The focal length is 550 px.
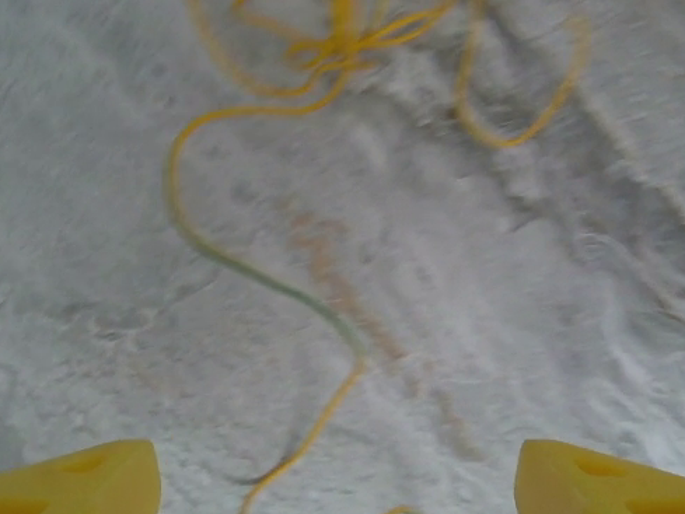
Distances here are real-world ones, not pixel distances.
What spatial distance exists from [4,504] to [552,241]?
0.205 meters

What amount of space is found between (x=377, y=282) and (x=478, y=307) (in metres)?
0.044

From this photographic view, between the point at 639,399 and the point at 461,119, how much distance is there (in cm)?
14.7

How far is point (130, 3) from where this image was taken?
0.537 ft

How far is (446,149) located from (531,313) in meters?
0.074

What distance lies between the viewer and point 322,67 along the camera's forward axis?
0.187 meters

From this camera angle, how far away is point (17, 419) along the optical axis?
0.151 metres

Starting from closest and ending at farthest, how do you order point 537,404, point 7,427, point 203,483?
point 7,427 < point 203,483 < point 537,404

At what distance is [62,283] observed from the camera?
6.14 inches

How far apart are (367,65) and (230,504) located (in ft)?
0.507

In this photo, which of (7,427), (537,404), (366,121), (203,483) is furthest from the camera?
(537,404)

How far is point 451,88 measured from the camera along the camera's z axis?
20.6cm

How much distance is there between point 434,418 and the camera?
0.202 meters

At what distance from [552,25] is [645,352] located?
0.476 ft

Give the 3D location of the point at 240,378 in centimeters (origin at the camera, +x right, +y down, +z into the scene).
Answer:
(-3.3, 3.9, 17.5)

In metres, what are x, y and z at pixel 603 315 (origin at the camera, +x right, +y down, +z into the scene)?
(0.110, 0.025, 0.234)

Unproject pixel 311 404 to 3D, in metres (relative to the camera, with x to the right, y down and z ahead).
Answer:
(-0.010, 0.050, 0.184)

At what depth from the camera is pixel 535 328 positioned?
0.220 m

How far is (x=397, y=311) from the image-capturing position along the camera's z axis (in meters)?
0.197

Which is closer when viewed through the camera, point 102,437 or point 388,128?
point 102,437

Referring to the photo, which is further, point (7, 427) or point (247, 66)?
point (247, 66)

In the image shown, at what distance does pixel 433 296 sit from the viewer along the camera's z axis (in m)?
0.203

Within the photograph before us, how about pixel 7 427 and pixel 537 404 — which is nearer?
pixel 7 427
